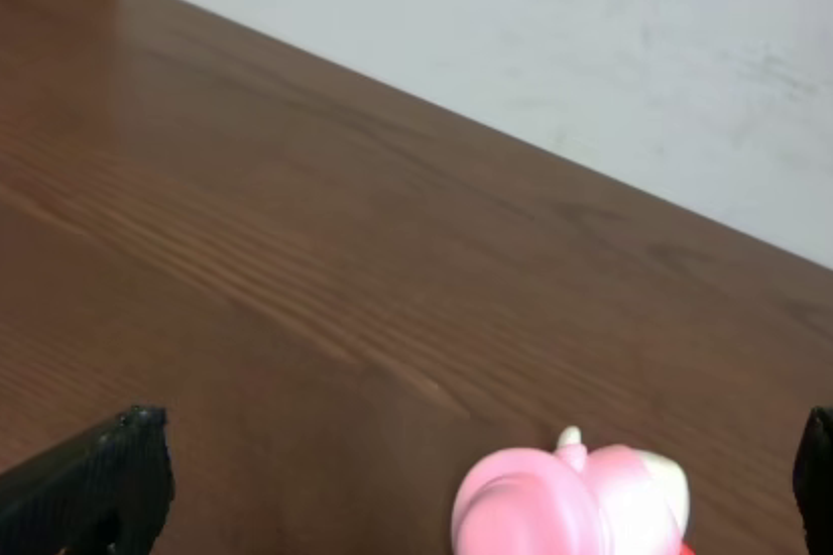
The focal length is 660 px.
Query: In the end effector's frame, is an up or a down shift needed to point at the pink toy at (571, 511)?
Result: down
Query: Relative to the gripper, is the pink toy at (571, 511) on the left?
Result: No.
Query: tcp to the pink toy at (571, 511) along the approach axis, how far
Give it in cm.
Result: 9.1
